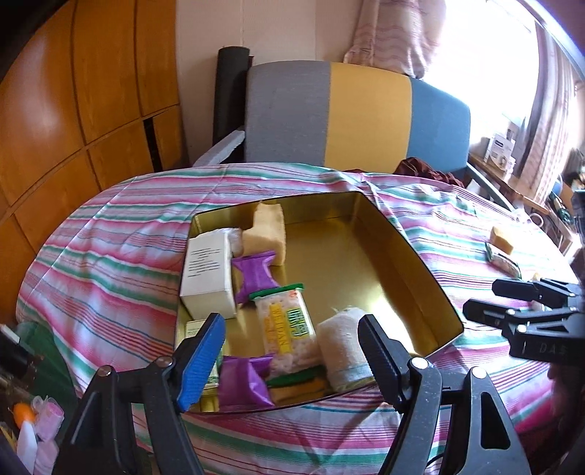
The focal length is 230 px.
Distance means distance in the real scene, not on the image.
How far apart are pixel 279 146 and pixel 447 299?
94.0cm

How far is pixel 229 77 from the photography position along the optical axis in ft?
2.662

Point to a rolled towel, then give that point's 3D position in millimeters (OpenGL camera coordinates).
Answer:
(339,346), at (41, -75, -172)

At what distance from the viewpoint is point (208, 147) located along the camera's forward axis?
1232 mm

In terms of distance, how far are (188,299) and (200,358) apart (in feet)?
0.466

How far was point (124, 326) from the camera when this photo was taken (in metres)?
0.226

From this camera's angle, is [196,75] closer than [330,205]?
No

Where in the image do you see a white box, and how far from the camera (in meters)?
(208, 274), 0.224 meters

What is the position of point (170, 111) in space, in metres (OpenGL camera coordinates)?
(-0.675, 0.807, -0.933)

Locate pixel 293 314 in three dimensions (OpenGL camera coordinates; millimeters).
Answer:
(3, -59, -222)

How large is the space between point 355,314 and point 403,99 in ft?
3.346

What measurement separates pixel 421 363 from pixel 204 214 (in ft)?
1.065

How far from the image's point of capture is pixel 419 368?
6.5 cm

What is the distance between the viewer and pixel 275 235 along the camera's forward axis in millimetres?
287

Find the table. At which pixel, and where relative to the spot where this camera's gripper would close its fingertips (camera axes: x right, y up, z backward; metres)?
[109, 255], offset (-0.332, 0.035, -0.183)

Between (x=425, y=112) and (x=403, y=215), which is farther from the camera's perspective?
(x=425, y=112)

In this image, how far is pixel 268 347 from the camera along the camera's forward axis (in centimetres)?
20.0

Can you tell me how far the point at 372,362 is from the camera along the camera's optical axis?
0.086 m

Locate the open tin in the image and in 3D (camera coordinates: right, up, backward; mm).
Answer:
(365, 263), at (107, -11, -308)

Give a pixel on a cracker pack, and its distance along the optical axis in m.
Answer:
(285, 322), 0.216 m

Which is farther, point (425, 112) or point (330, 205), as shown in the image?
point (425, 112)

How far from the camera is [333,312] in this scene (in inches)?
9.96
